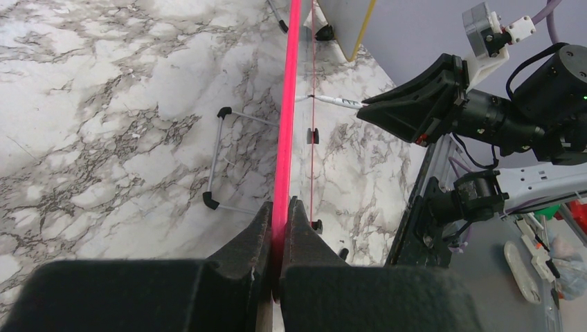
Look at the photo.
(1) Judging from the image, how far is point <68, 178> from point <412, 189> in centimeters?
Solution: approx. 60.3 centimetres
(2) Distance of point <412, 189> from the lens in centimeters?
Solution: approx. 65.6 centimetres
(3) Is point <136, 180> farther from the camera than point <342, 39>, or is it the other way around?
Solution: point <342, 39>
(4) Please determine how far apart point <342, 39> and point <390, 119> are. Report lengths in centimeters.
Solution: approx. 33.6 centimetres
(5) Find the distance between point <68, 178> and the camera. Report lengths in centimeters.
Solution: approx. 29.7 centimetres
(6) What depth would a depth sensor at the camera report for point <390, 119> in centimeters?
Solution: approx. 38.8 centimetres
